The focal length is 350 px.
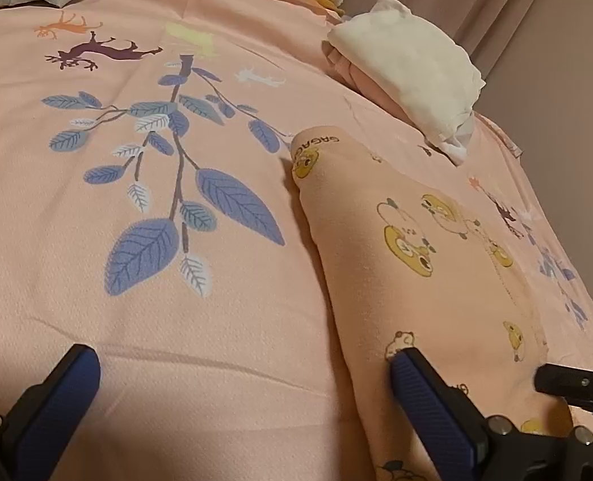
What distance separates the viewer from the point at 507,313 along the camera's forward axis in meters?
0.17

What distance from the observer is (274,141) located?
0.25 metres

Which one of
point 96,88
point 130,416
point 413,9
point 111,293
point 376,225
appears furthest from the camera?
point 413,9

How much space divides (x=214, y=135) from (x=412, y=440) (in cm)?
19.8

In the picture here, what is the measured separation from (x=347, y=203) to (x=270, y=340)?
7.7 cm

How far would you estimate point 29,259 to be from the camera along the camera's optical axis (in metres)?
0.10

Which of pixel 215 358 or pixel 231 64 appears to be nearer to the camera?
pixel 215 358

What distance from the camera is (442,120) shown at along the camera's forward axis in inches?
19.39

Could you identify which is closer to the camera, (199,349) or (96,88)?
(199,349)

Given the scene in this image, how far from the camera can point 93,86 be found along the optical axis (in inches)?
7.61

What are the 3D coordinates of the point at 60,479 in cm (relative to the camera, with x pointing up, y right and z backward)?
(-6.5, -6.1, -6.1)

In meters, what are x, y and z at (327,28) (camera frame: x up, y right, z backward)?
(0.370, 0.065, -0.526)

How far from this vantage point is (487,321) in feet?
0.51

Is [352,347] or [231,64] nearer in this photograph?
[352,347]

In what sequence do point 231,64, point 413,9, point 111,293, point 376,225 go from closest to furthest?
point 111,293 → point 376,225 → point 231,64 → point 413,9

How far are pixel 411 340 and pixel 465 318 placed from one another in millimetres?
45

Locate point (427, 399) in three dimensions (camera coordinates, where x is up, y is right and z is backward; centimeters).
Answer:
(-4.4, 3.8, -8.6)

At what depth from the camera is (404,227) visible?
169 mm

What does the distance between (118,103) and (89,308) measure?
0.491 ft

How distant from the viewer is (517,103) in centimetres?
125.5

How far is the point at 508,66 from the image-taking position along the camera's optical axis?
1.29 m

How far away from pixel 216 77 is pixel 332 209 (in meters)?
0.20

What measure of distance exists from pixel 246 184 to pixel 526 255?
431mm
